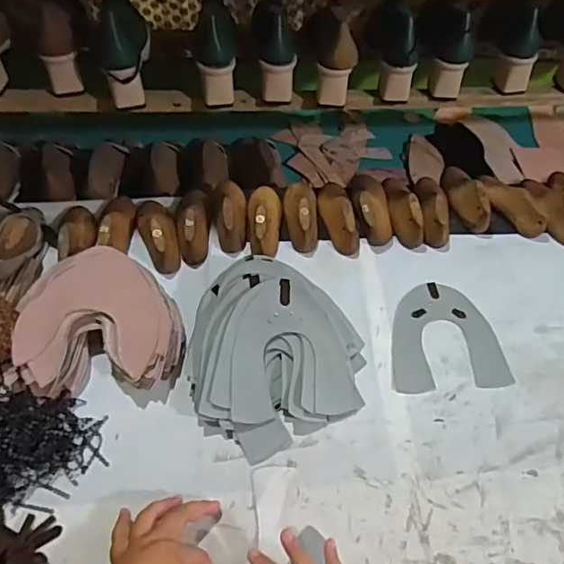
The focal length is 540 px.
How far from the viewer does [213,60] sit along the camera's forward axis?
0.799m

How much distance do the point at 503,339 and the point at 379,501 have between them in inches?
11.14

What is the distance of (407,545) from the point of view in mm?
575

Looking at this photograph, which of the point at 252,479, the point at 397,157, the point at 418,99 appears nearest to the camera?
the point at 252,479

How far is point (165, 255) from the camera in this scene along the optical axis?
773 millimetres

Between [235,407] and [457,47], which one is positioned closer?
[235,407]

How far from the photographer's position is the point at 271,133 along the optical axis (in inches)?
47.51

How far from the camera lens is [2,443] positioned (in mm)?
604

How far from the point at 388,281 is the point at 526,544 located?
370mm

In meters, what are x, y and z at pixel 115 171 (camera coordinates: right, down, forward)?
(-0.308, -0.206, 1.024)

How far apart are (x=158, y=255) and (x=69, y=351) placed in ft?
0.580

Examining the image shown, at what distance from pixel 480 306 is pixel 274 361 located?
30.6cm

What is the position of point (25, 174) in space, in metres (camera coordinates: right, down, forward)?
(-0.509, -0.215, 1.101)

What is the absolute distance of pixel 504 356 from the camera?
71.2 cm

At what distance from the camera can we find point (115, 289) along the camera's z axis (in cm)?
70.4

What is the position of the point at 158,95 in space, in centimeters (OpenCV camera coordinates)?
(-19.4, -29.5, 86.4)

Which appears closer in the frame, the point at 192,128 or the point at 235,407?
the point at 235,407

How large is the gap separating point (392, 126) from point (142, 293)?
75.9cm

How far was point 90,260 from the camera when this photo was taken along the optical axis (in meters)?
0.725

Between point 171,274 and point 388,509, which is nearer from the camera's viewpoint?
point 388,509

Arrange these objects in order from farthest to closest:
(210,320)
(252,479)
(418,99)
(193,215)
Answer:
1. (418,99)
2. (193,215)
3. (210,320)
4. (252,479)

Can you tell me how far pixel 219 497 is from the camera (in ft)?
1.989

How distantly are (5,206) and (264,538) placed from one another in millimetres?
609
